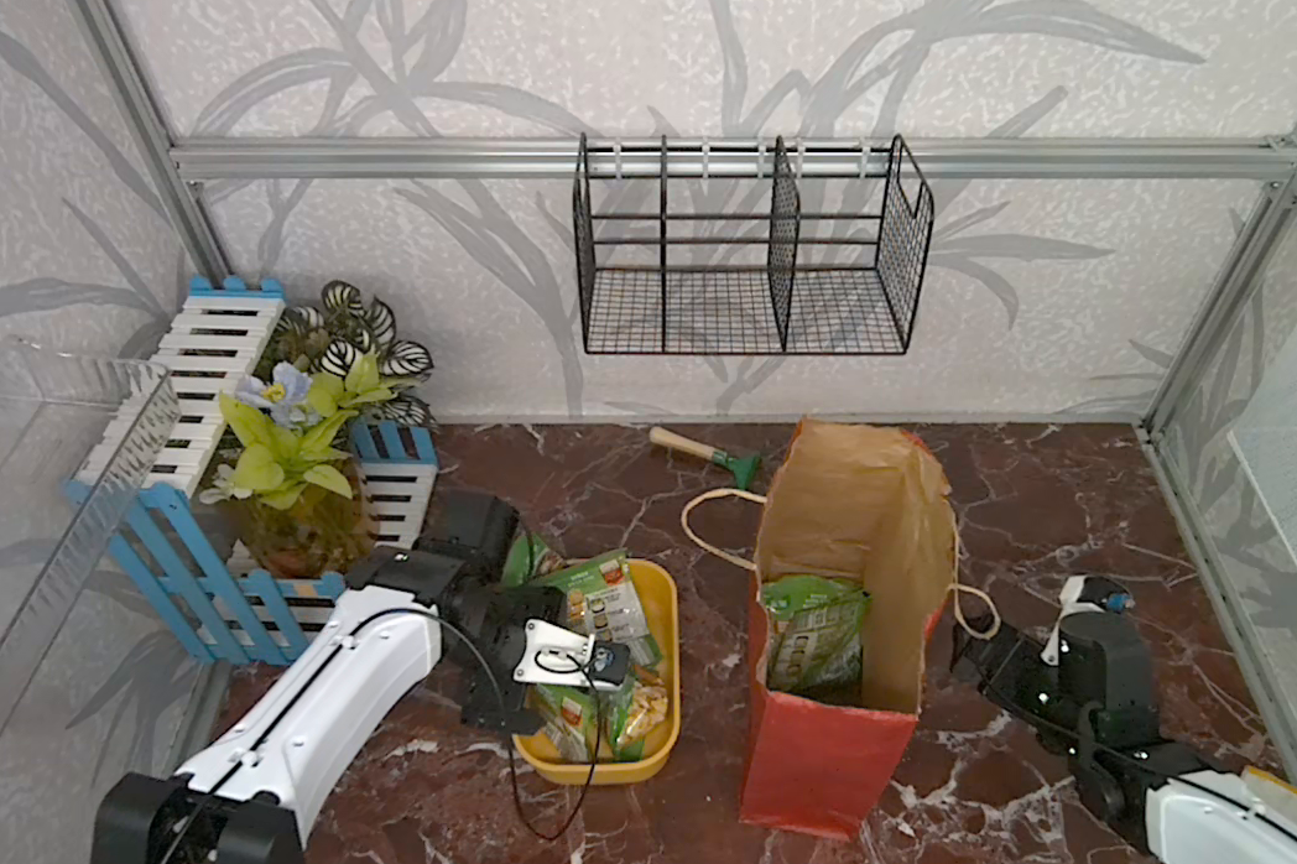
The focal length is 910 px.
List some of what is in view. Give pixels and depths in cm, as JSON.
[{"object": "potted artificial plant", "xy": [297, 470], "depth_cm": 85.1}]
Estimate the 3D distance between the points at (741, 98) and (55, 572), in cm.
74.9
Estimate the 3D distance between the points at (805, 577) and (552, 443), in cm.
39.4
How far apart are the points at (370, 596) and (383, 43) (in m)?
0.599
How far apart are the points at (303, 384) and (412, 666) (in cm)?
40.0
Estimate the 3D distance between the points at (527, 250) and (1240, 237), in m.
0.831
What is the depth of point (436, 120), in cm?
95.1
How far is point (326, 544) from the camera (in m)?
1.042
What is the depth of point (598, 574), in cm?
99.2
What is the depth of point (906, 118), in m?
0.959
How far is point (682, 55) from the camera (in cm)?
90.4
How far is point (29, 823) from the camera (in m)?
0.787
